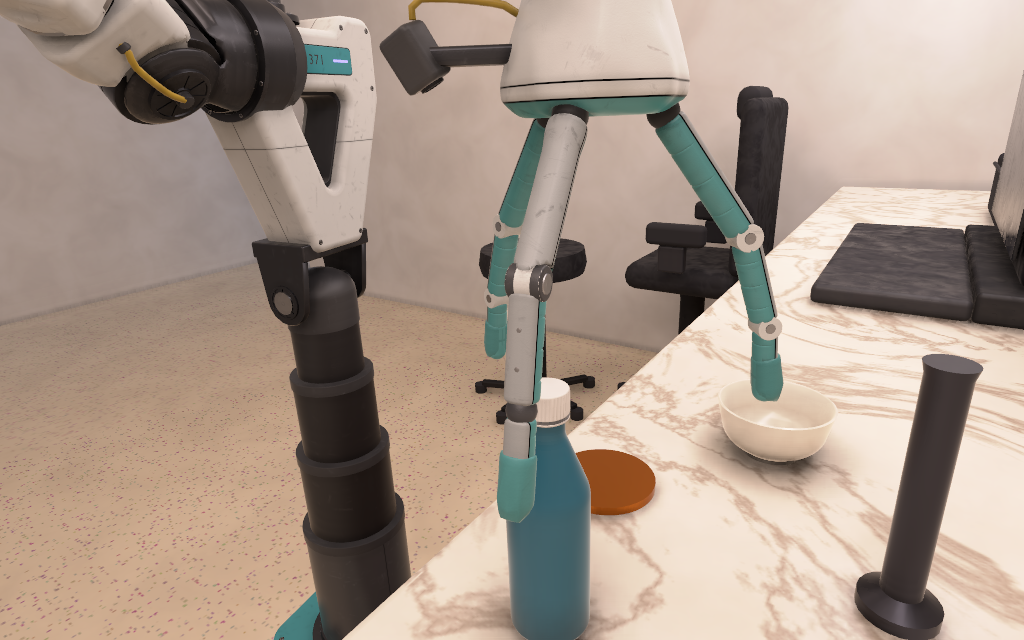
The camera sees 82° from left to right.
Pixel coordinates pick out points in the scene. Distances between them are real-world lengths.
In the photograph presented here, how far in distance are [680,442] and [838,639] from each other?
10.01 inches

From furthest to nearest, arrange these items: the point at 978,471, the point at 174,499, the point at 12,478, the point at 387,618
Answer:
1. the point at 12,478
2. the point at 174,499
3. the point at 978,471
4. the point at 387,618

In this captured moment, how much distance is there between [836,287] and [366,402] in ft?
2.642

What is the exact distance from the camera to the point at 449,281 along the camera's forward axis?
3.883 metres

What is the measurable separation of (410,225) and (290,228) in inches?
127.44

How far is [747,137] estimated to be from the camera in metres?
1.994

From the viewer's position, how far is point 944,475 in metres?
0.365

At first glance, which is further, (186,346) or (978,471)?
(186,346)

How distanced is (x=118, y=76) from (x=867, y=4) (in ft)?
8.559

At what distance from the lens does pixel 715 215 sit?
29.1cm

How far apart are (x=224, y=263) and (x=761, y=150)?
15.555 feet

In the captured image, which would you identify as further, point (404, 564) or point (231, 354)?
point (231, 354)

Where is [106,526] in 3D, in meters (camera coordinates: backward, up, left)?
(-1.975, -0.686, 1.346)

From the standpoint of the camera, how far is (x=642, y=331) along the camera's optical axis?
10.481 ft

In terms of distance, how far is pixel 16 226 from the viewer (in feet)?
13.265

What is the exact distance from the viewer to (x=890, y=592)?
404mm

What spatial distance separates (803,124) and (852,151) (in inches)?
8.76

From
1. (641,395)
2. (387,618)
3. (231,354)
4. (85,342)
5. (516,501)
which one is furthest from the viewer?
(85,342)

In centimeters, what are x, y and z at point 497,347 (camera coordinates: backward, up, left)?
(-39.2, -1.8, 1.0)

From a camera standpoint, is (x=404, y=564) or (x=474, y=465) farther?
(x=474, y=465)

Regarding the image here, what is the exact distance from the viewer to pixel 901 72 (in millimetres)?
2251

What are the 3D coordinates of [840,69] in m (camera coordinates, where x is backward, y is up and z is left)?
(-2.356, 0.992, -1.301)

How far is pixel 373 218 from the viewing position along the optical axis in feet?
13.491
